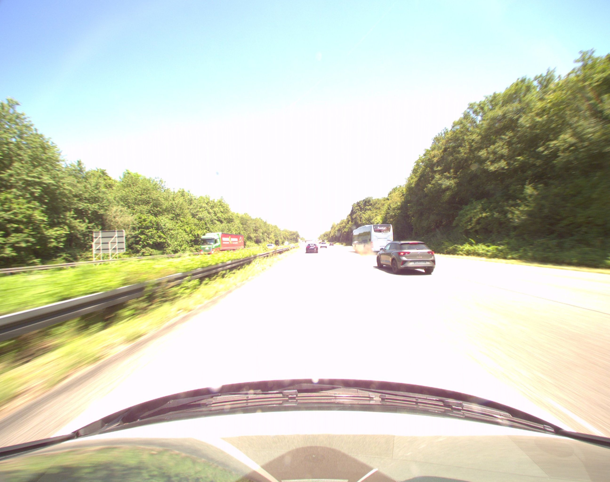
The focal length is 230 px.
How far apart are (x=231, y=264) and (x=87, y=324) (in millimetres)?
6816

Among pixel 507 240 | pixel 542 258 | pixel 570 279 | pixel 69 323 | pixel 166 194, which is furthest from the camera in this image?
pixel 166 194

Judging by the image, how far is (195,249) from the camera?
51.5 metres

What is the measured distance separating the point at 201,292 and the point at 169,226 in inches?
1735

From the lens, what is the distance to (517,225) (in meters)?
19.4

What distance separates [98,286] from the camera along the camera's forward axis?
3.92 m

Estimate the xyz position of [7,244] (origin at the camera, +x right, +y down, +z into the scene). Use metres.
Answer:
(-27.06, 0.47, 20.47)

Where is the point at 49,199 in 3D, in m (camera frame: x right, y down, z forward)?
(-31.39, -4.78, 27.54)

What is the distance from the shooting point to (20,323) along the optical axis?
9.24 ft

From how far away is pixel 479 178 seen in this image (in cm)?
2584

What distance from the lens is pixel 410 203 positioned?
39997 millimetres

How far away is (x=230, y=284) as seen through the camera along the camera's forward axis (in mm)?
7875

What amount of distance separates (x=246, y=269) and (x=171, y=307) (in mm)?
7523

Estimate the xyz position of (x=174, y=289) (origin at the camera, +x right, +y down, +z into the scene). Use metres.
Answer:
(-3.47, 1.27, 5.87)

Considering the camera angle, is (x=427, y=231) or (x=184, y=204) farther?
(x=184, y=204)

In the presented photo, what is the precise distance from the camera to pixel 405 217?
4047 centimetres

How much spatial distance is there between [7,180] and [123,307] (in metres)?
32.3

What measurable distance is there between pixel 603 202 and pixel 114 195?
54.8 m

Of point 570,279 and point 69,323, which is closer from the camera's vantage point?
point 69,323

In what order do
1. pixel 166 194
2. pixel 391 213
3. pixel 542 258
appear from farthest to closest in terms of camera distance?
pixel 166 194
pixel 391 213
pixel 542 258

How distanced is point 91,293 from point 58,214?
3605 cm

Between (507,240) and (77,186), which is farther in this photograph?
(77,186)

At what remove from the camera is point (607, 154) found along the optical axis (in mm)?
12011
